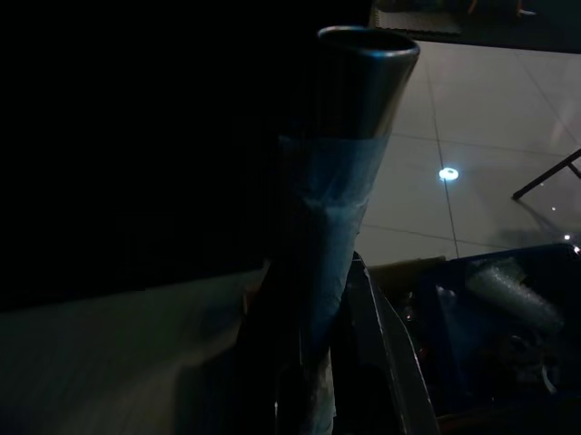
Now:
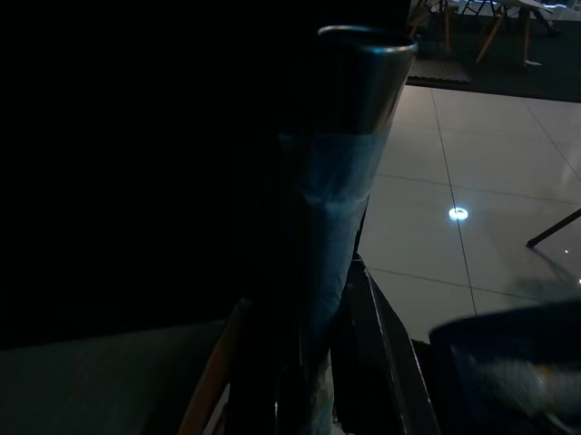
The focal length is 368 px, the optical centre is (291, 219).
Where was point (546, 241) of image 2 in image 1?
[530, 192]
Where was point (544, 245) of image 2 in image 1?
[528, 196]
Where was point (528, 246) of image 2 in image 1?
[514, 198]
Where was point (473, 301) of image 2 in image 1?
[456, 250]
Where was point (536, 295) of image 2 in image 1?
[520, 247]
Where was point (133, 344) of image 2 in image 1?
[121, 304]
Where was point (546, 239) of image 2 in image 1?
[531, 191]
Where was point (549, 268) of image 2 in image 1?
[533, 220]
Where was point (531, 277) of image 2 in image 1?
[515, 229]
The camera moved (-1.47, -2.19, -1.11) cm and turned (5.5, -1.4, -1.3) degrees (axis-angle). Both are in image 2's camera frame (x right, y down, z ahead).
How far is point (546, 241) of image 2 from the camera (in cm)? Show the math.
Same point in image 1: (530, 192)
Lens distortion: small
Without the rotation = (530, 192) rotated by (-5.5, 1.4, 1.3) degrees = (543, 233)
Parallax in y = 233 - 241 = -8 px, too small to triangulate
Estimated depth ≈ 117.7 cm
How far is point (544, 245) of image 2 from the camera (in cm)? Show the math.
Same point in image 1: (528, 196)
Lens distortion: small
Without the rotation = (528, 196) rotated by (-5.5, 1.4, 1.3) degrees = (541, 237)
Parallax in y = 237 - 245 = -8 px, too small to triangulate
Estimated depth ≈ 116.6 cm
